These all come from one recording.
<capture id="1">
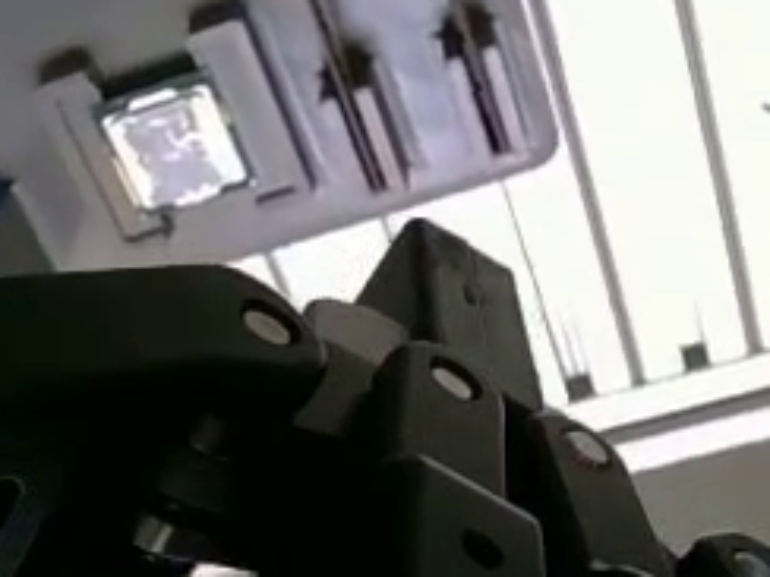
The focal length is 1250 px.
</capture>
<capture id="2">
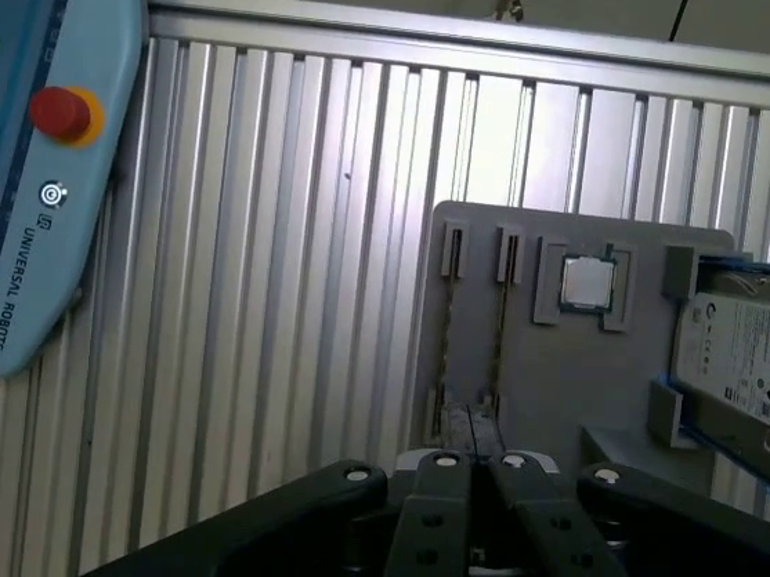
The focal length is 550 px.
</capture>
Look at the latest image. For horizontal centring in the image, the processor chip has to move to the left.
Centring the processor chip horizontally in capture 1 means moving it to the right.
